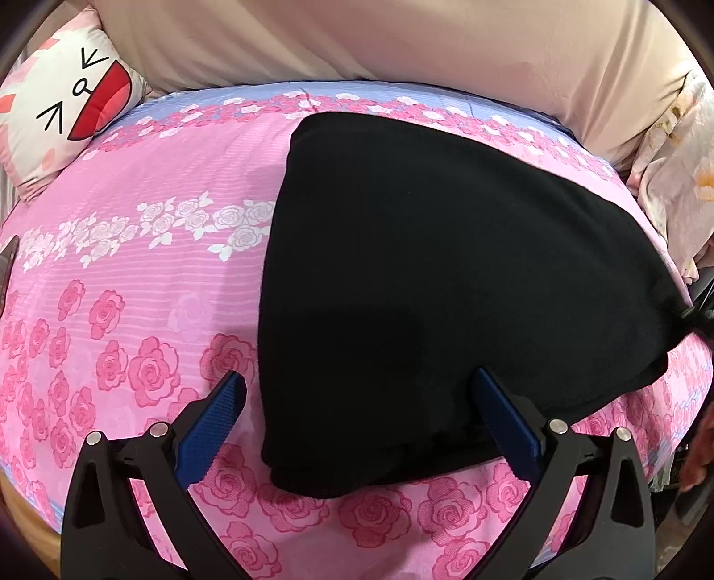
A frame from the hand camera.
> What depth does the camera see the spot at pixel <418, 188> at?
approximately 0.142 m
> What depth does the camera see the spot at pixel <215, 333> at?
approximately 0.136 m
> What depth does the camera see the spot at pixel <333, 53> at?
approximately 0.354 m
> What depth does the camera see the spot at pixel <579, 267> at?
approximately 0.130 m
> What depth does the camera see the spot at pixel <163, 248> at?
approximately 0.166 m
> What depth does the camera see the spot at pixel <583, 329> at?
approximately 0.114 m
